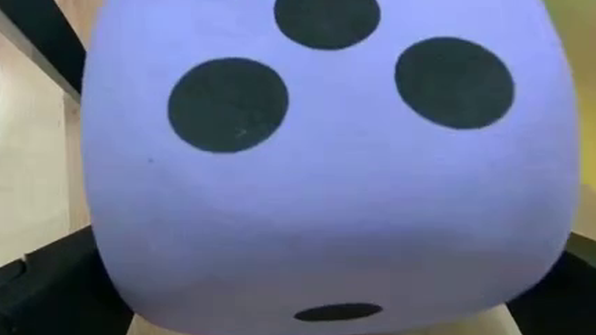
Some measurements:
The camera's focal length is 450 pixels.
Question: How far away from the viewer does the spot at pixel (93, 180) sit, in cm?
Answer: 6.3cm.

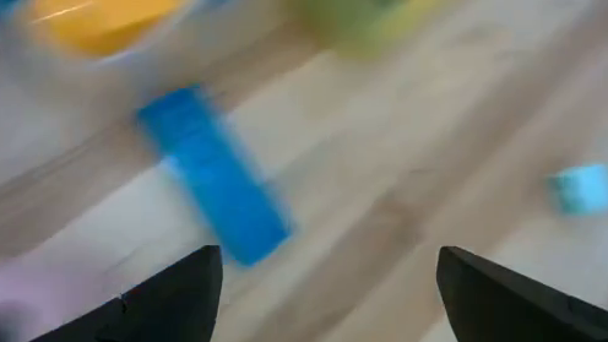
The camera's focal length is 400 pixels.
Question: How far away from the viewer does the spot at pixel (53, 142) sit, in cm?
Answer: 19.7cm.

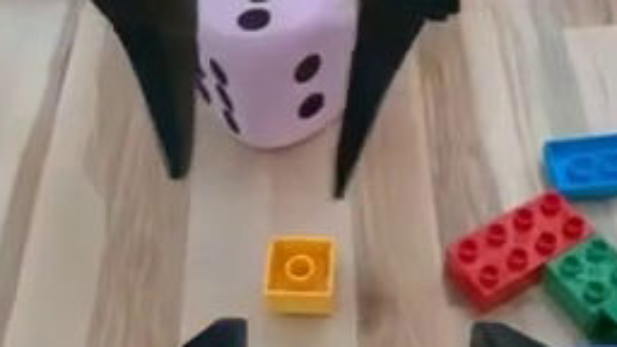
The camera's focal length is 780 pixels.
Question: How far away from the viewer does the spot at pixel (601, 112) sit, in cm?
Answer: 43.9cm.

